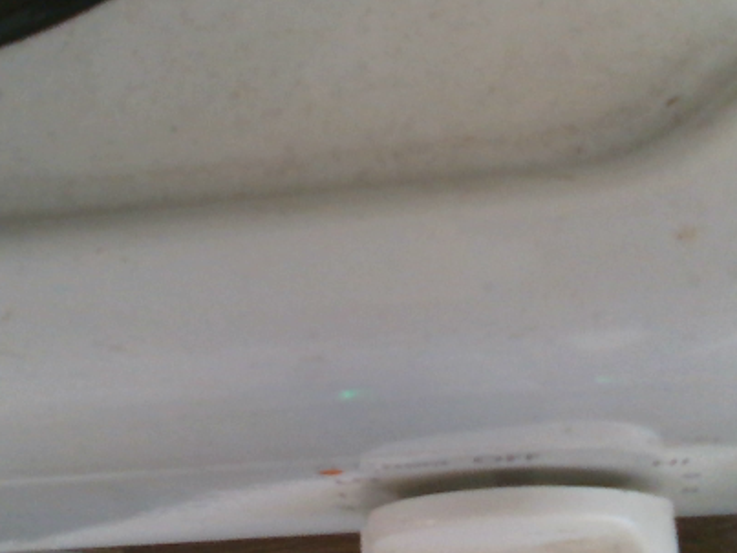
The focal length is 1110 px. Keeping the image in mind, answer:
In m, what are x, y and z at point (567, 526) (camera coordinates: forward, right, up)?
(0.167, 0.029, -0.037)

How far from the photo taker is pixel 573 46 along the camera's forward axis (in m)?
0.132

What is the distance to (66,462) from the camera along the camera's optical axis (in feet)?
0.486

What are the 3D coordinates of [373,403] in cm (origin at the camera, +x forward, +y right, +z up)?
(13.4, 0.1, -1.5)

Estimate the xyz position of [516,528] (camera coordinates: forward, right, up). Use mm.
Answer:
(167, 22, -37)

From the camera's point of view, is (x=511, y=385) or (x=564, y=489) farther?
(x=564, y=489)

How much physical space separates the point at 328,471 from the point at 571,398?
0.147 ft

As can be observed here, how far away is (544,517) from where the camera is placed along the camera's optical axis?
0.164 meters

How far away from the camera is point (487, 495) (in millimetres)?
166

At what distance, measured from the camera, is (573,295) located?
0.404 ft

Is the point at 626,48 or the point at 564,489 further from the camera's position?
the point at 564,489

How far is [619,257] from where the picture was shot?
0.122 m

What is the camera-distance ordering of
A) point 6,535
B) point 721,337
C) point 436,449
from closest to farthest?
point 721,337
point 436,449
point 6,535

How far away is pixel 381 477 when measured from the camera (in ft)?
0.556

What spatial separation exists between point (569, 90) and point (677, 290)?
0.027 m

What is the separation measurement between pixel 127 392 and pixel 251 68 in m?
0.042

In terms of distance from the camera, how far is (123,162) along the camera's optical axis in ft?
0.456

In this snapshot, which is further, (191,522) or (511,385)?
(191,522)

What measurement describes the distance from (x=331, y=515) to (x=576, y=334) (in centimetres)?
9.5

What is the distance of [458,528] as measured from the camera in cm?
17.0

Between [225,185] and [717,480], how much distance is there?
0.096 meters

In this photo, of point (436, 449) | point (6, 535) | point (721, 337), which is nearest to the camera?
point (721, 337)
